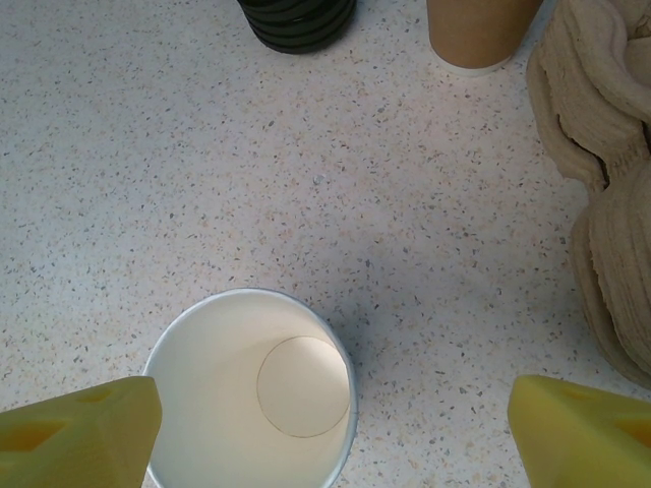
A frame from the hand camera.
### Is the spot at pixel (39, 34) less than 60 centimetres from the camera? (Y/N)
Y

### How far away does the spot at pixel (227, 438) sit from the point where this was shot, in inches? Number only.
7.8

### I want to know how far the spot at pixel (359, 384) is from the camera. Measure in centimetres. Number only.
24.8

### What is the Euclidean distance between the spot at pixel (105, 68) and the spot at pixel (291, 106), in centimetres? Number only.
18.8

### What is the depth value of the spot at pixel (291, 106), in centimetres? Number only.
31.3

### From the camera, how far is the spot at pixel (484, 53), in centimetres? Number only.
26.5

